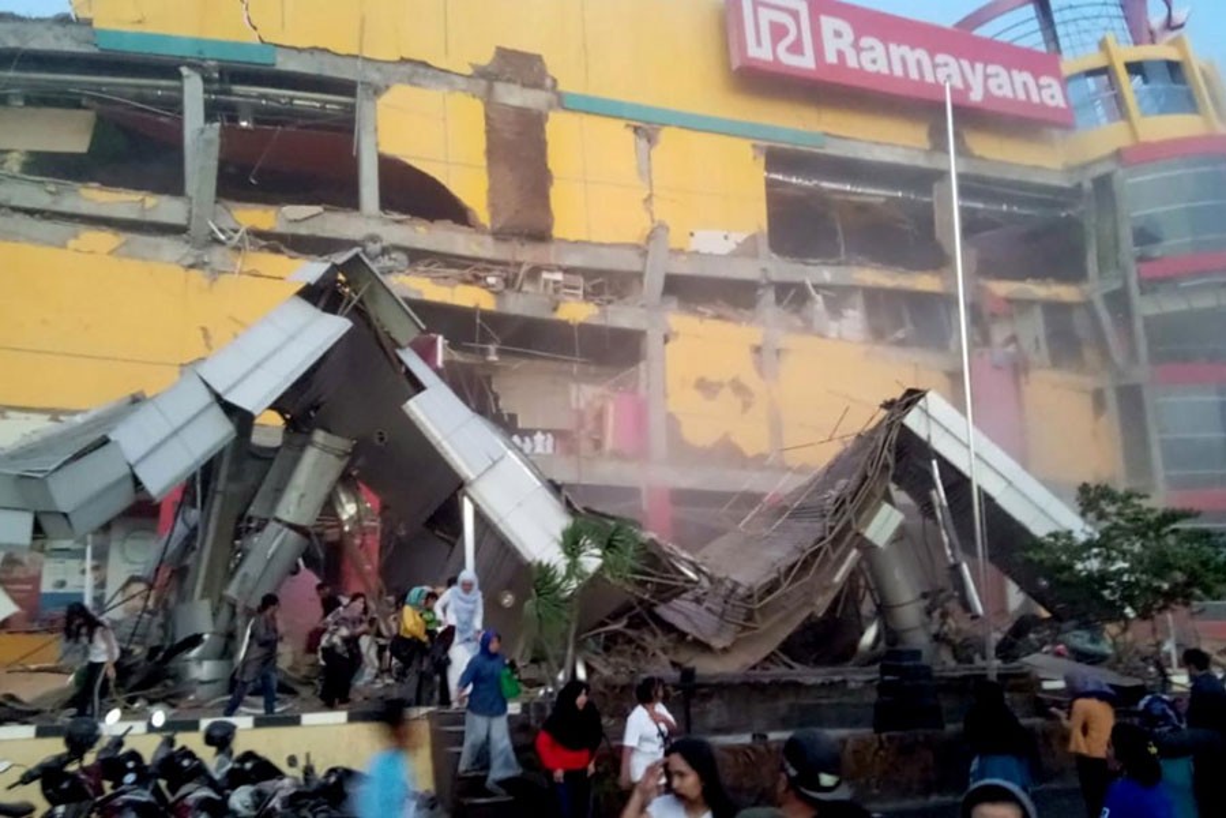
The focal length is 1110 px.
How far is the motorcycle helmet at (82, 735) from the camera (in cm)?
714.8
